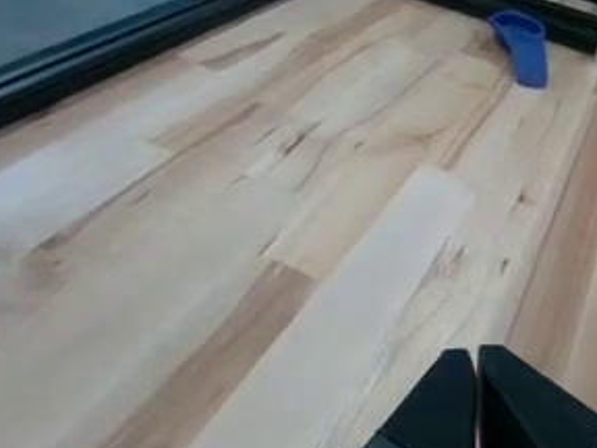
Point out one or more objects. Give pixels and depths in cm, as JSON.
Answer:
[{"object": "dark blue cup", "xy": [523, 46], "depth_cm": 61.4}]

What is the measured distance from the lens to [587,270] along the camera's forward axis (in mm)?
380

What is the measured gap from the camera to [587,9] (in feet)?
2.475

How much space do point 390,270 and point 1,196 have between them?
212mm

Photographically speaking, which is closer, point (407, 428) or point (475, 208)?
point (407, 428)

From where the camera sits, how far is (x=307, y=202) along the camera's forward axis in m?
0.411

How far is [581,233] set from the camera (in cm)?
41.0

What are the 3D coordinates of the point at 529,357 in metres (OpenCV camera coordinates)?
(0.116, 0.067, 0.321)

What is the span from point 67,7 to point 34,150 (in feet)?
8.440

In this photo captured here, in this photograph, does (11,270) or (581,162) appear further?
(581,162)

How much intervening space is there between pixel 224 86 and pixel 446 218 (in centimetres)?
20.8

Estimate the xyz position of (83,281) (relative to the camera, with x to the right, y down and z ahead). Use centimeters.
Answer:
(-10.1, 2.8, 34.2)

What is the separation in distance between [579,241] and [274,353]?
0.214 metres

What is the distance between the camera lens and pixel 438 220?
1.342ft

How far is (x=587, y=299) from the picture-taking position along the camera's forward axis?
35.9 centimetres

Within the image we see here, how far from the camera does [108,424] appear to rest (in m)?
0.277

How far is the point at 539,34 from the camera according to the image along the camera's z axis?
63.8 cm

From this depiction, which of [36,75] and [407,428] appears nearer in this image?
[407,428]
